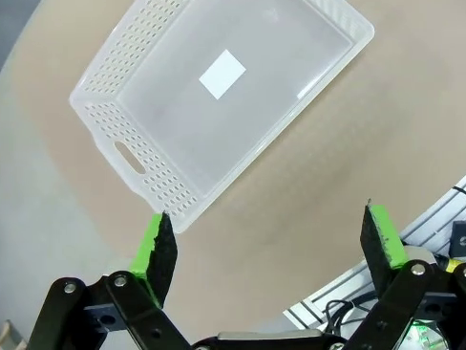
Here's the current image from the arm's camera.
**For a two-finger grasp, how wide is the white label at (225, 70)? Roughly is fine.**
~5 cm.

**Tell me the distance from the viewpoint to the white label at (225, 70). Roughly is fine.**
~40 cm.

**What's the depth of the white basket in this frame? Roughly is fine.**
~39 cm.

